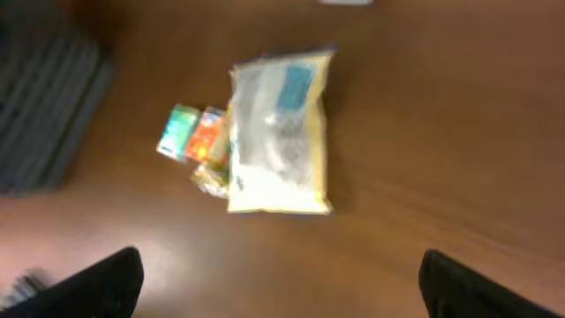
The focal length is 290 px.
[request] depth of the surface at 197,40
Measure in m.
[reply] Approximately 0.551 m.
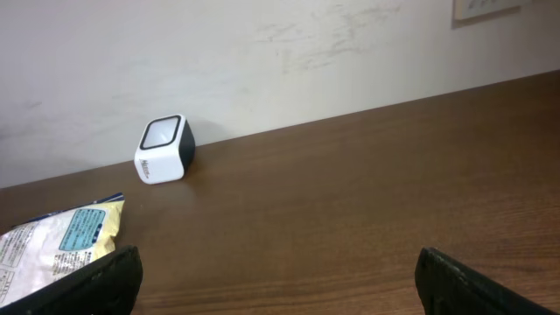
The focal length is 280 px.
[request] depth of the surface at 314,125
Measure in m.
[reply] Approximately 0.608 m.
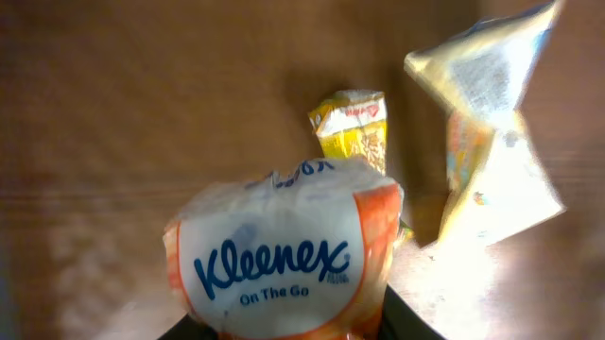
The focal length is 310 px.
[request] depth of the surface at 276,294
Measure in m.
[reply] Approximately 0.061 m.
